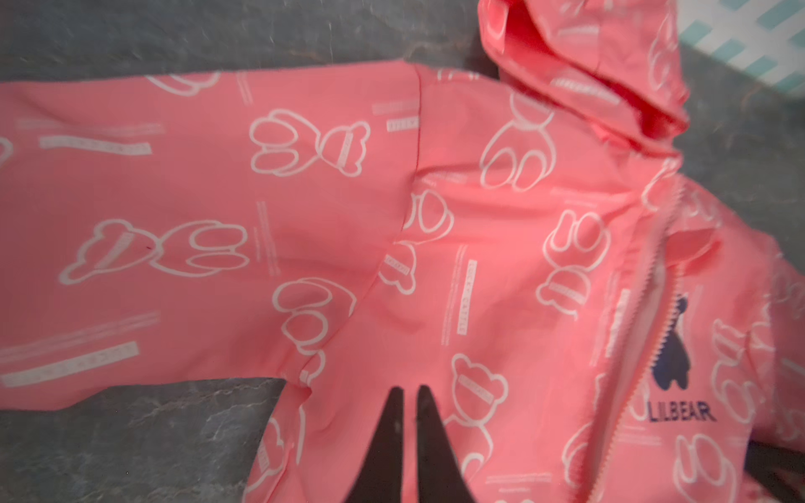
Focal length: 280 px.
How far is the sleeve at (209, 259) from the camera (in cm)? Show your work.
True size: about 15.7 cm
Opposite edges: (200, 74), (216, 378)
Apparent size = sqrt((216 - 200)^2 + (378 - 74)^2) = 304 px
Depth = focal length * true size / apparent size = 280 * 15.7 / 304 = 14.5 cm
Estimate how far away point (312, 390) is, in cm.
14.5
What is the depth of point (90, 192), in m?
0.139
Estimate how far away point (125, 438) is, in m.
0.129
